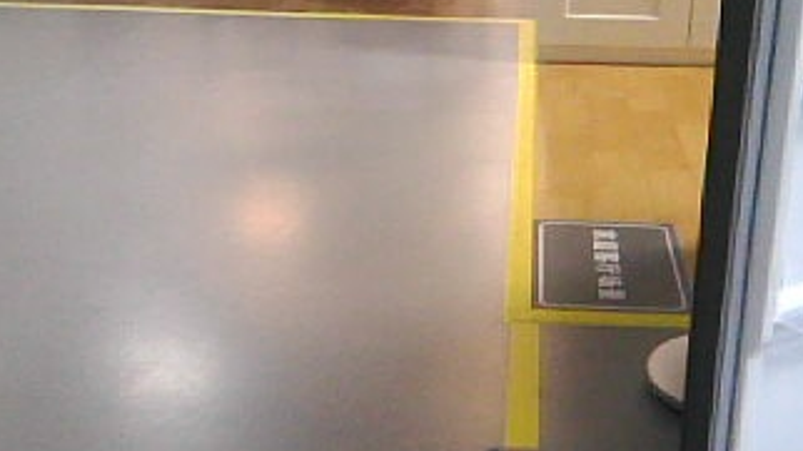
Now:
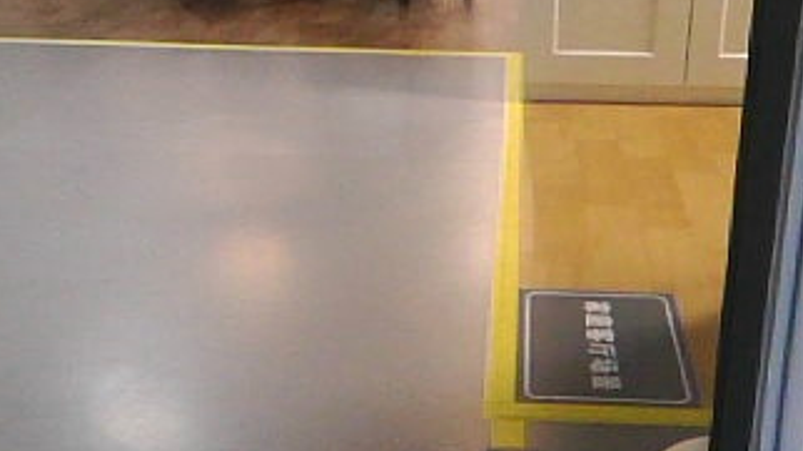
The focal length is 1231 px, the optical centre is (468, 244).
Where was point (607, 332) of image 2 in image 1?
[612, 254]
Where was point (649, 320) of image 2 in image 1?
[651, 245]
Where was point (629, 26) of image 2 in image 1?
out of view
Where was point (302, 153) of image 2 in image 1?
[332, 105]
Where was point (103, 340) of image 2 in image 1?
[163, 258]
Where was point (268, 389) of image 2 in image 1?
[312, 298]
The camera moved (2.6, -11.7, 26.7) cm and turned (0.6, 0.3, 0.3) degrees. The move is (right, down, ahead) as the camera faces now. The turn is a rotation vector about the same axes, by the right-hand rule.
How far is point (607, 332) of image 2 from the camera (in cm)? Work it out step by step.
Match in image 1: (612, 254)
Lens distortion: small
Corrected for the turn = (612, 254) rotated by (-0.6, -0.3, -0.3) degrees = (606, 266)
Parallax in y = 266 − 332 = -66 px
Pixels from centre = 266 − 244 = 22 px
Depth = (focal length × move down − pixels from centre × move ahead) / parallax = (1231 × (-11.7) − 22 × 26.7) / (-66) = (-14402.7 − 587.4) / (-66) = -14990.1 / (-66) = 227.1 cm
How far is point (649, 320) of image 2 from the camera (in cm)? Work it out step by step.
Match in image 1: (651, 245)
Lens distortion: small
Corrected for the turn = (651, 245) rotated by (-0.6, -0.3, -0.3) degrees = (644, 257)
Parallax in y = 257 − 320 = -63 px
Pixels from centre = 257 − 244 = 13 px
Depth = (focal length × move down − pixels from centre × move ahead) / parallax = (1231 × (-11.7) − 13 × 26.7) / (-63) = (-14402.7 − 347.1) / (-63) = -14749.8 / (-63) = 234.1 cm
